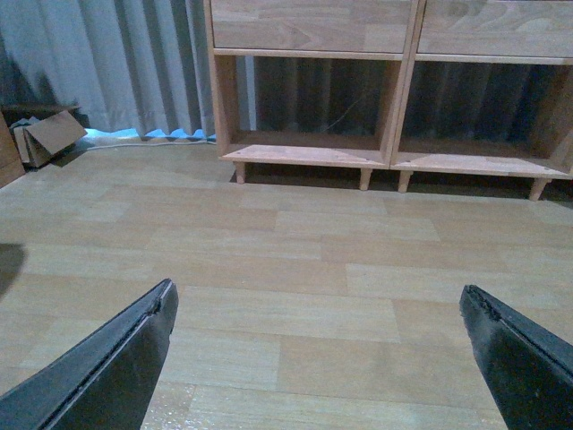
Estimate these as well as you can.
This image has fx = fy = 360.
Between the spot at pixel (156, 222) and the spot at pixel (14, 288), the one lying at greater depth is the spot at pixel (156, 222).
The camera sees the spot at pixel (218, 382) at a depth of 65 cm.
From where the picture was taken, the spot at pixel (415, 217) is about 114 cm away.
